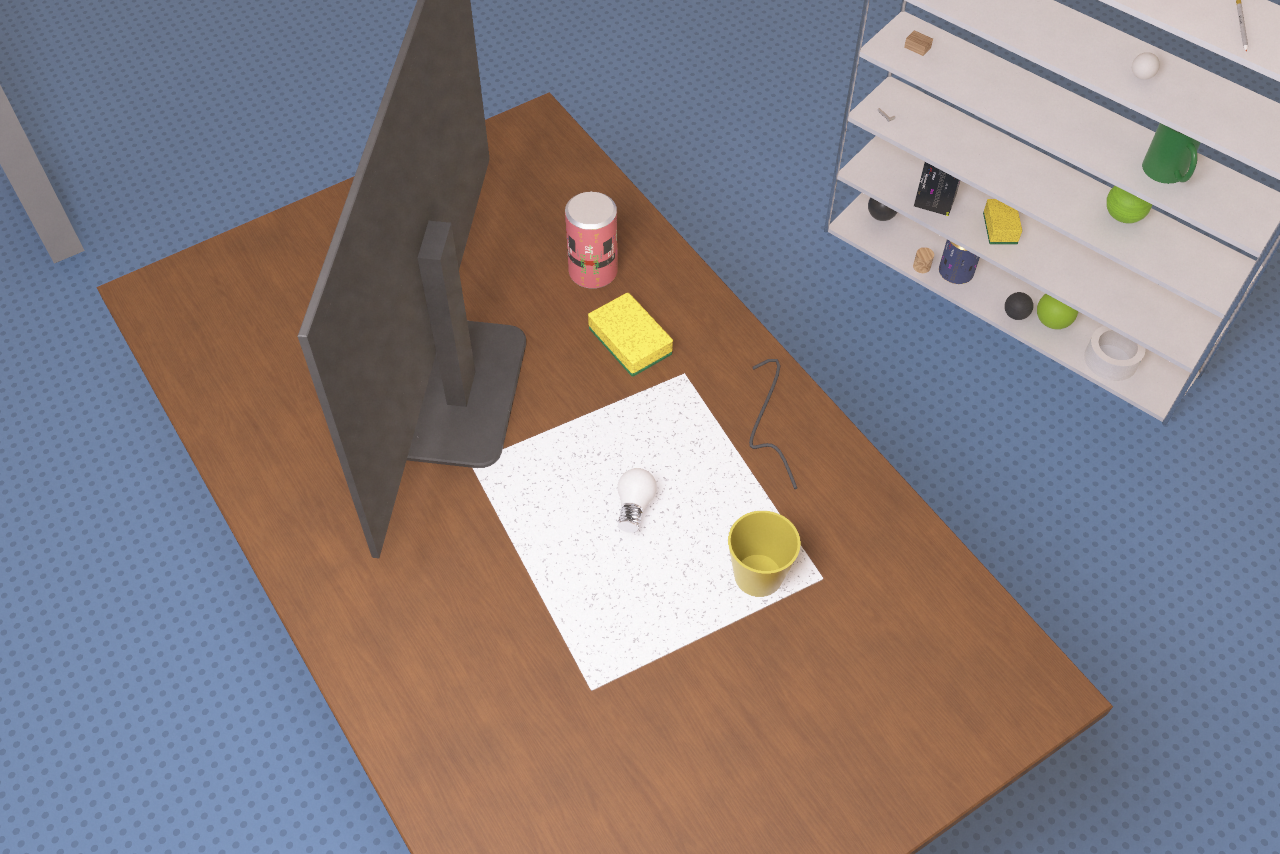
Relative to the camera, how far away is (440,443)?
158.4cm

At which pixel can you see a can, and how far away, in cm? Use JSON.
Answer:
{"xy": [591, 239], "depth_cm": 166.0}

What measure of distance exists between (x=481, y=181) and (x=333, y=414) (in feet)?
2.00

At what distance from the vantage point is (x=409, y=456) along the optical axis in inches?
61.96

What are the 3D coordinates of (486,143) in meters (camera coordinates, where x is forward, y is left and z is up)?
(1.691, 0.200, 0.368)

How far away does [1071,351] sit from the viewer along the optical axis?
260.9cm

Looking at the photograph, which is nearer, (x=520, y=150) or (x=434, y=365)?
(x=434, y=365)

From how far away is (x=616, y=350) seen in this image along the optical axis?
1.66m

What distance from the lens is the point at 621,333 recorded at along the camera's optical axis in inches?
65.36

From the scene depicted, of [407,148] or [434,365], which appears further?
[434,365]

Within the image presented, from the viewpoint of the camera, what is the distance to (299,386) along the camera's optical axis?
64.87 inches

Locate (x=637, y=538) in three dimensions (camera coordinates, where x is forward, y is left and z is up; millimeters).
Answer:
(1521, 3, -130)

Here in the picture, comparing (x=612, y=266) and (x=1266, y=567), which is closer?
(x=612, y=266)

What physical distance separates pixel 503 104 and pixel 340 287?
6.522 feet

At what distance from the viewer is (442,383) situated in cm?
163.6

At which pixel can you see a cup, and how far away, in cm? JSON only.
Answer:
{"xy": [762, 551], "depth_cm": 150.0}

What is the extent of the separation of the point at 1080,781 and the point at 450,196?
1396mm

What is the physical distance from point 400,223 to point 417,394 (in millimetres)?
226

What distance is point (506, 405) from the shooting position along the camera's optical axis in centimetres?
161.7
